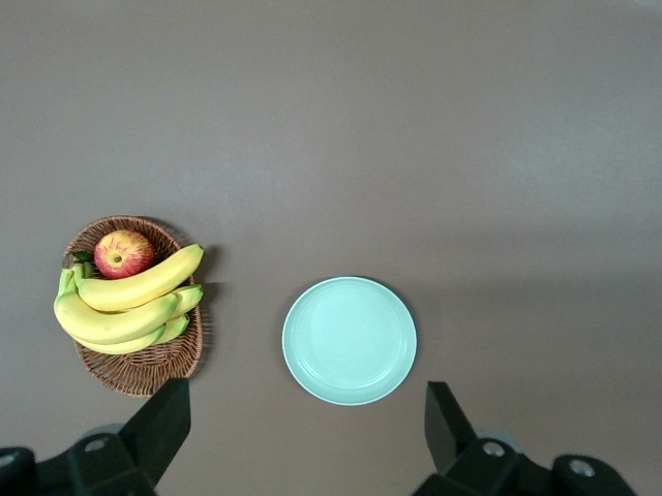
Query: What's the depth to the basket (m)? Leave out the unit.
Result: 0.631
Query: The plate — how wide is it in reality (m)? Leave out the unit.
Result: 0.202
